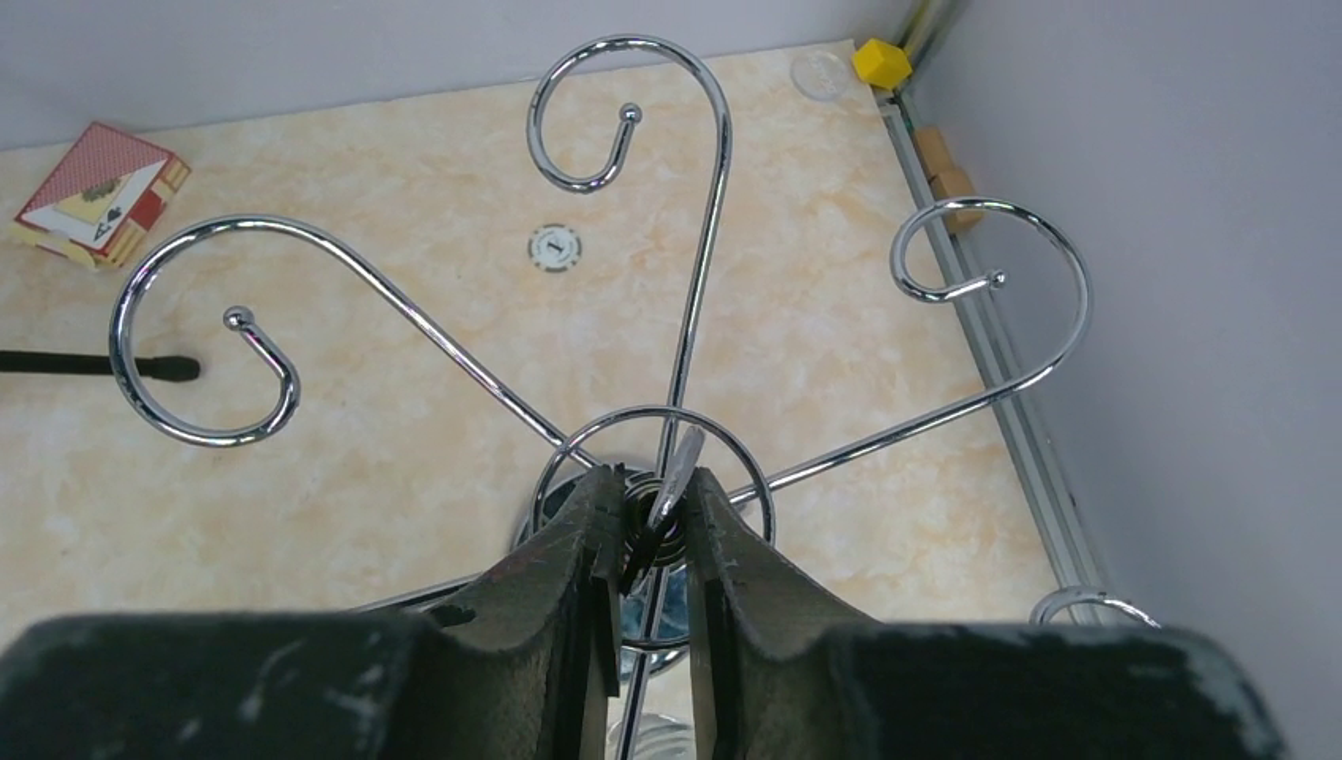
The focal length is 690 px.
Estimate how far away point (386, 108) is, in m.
0.544
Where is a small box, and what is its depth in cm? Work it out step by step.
Location: (95, 206)
Edge pixels: (59, 254), (144, 141)
Span in pixels = sqrt((144 - 59)^2 + (254 - 141)^2) = 141 px
Actual span: about 9.8 cm
Depth = focal length * actual span / span in pixels = 690 * 9.8 / 141 = 48.0 cm
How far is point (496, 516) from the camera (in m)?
0.466
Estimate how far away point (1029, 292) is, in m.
0.561
